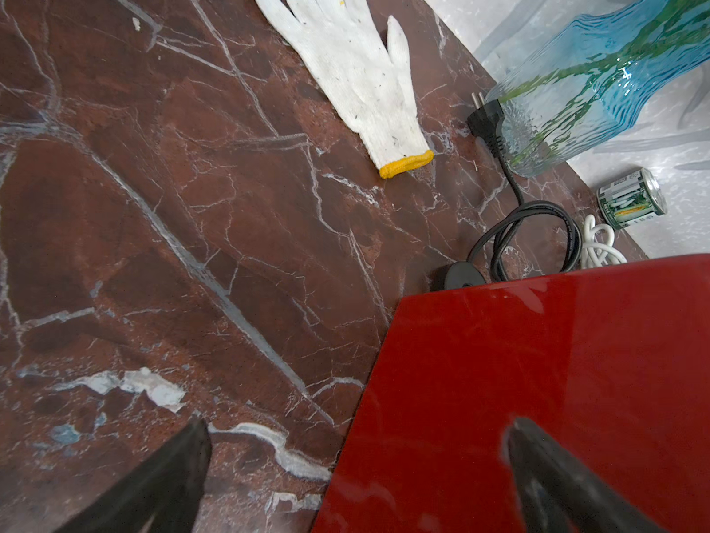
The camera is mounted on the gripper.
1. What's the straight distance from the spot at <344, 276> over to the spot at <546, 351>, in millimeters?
138
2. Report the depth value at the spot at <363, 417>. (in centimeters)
20
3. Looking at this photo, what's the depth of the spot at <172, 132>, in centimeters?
19
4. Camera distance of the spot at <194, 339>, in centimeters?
17
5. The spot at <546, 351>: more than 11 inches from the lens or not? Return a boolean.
false
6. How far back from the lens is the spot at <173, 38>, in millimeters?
206
